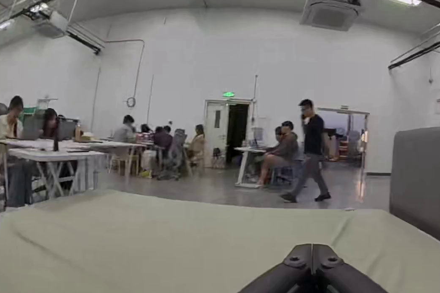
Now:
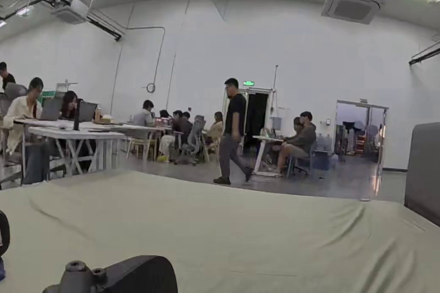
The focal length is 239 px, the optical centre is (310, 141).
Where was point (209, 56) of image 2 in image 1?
[189, 68]
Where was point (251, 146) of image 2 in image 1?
[233, 157]
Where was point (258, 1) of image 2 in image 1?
[236, 11]
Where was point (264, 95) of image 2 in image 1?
[245, 106]
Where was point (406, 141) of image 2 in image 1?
[388, 145]
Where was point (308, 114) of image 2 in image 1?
[290, 123]
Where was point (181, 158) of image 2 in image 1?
[164, 173]
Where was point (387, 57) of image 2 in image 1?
[366, 63]
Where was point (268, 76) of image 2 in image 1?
[248, 86]
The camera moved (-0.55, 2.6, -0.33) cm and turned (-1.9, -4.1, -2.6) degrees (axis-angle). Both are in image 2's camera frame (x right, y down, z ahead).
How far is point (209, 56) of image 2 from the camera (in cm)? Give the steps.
Same point in image 1: (189, 68)
Lens distortion: too large to triangulate
Depth by eye ≈ 695.5 cm
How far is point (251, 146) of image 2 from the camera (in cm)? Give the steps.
Same point in image 1: (233, 157)
Lens distortion: small
Corrected for the turn = (233, 157) rotated by (1.9, 4.1, 2.6) degrees = (251, 146)
Parallax in x = 251 − 251 = 0 px, too small to triangulate
Depth by eye ≈ 743.1 cm
